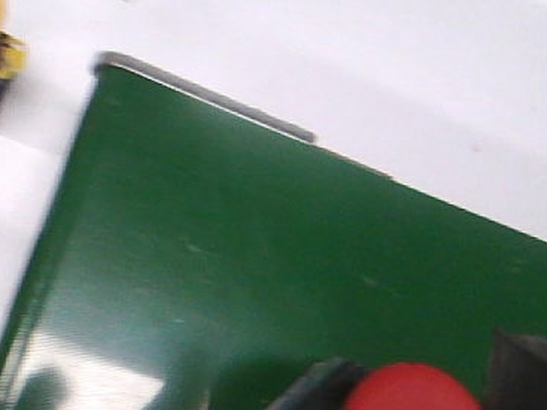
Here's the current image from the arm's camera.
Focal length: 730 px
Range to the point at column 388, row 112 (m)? 0.357
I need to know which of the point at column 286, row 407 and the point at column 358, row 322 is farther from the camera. point at column 358, row 322
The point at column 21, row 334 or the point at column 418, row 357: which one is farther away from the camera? point at column 418, row 357
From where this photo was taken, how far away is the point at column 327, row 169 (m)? 0.263
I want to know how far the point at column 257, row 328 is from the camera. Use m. 0.243
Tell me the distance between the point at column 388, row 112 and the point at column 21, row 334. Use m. 0.208
